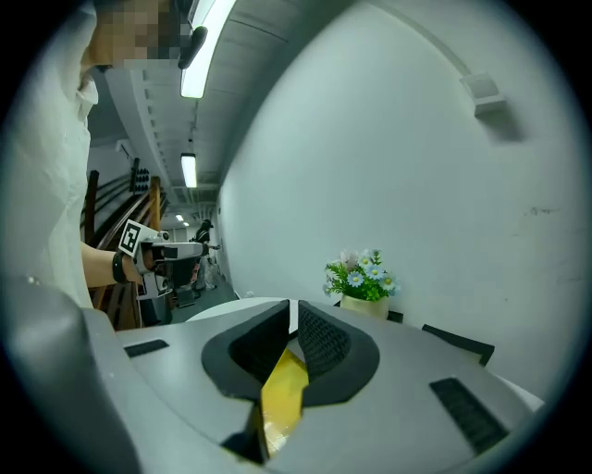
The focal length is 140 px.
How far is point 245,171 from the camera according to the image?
4.125 feet

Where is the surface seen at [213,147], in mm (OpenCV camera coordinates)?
(-1273, -1327, 1771)

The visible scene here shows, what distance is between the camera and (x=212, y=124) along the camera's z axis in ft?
4.362

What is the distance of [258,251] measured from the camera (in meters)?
1.163

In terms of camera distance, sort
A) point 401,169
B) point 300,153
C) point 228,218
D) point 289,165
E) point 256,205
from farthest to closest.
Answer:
point 228,218 > point 256,205 > point 289,165 > point 300,153 > point 401,169

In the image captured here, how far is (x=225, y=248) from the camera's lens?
2568mm

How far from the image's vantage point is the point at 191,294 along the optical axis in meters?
2.011

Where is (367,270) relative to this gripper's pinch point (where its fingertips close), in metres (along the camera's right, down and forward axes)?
(0.153, 0.022, 0.155)

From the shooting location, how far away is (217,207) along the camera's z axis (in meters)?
2.966

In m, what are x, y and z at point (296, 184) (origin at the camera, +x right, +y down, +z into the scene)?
(0.003, -0.242, 0.666)

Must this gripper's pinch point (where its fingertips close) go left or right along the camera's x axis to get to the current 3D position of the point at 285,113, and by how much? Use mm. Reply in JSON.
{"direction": "left", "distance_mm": 54}

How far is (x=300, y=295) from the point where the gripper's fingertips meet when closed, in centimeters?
69.3

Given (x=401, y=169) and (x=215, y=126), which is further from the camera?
(x=215, y=126)

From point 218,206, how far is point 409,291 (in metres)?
3.328

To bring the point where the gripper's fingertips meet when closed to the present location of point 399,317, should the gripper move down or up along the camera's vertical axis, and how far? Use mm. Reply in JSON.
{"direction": "down", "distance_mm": 168}

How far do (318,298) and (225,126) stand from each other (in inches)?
83.75

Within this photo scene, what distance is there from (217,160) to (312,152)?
2.355m

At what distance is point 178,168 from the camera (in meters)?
2.016

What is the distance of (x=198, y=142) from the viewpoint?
154.9 centimetres

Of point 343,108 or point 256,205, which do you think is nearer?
point 343,108

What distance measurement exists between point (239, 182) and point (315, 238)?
1.269m

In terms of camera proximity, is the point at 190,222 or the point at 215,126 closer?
the point at 215,126

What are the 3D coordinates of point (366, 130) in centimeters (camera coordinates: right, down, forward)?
(22.1, -32.4, 35.0)

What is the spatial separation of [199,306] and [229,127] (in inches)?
110.62

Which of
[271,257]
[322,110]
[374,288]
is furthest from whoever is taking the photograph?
[271,257]

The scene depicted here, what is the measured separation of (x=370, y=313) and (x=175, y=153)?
282.0cm

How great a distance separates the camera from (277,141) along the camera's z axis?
754 millimetres
